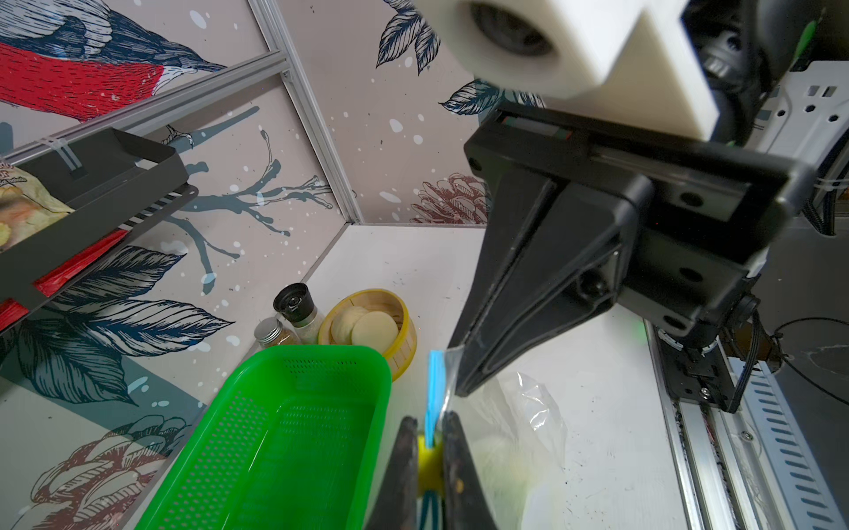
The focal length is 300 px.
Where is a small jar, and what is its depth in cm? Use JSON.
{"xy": [293, 302], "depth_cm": 51.8}
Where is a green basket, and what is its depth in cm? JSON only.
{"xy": [278, 457], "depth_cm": 45.3}
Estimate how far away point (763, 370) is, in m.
0.40
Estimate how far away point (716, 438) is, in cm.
36.0
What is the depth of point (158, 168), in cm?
35.9
